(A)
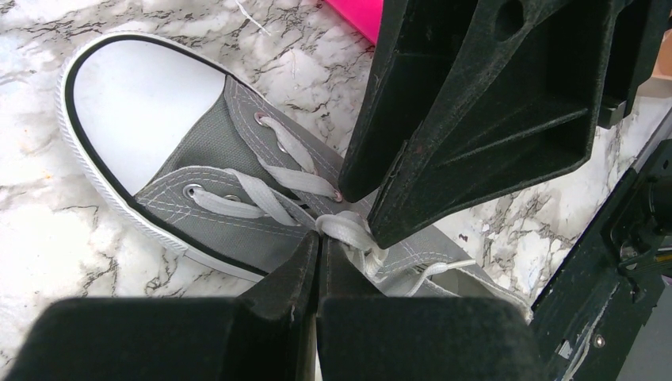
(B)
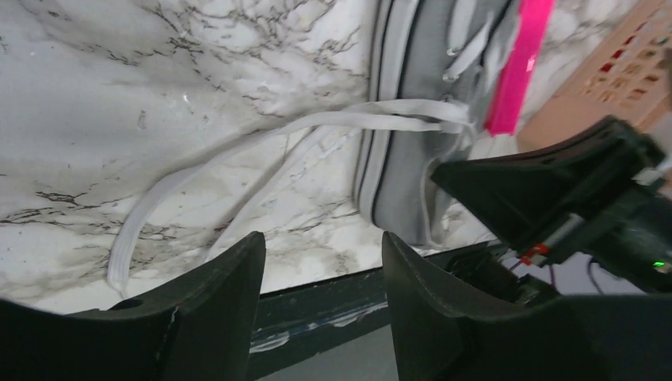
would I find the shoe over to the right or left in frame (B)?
right
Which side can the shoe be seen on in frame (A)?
left
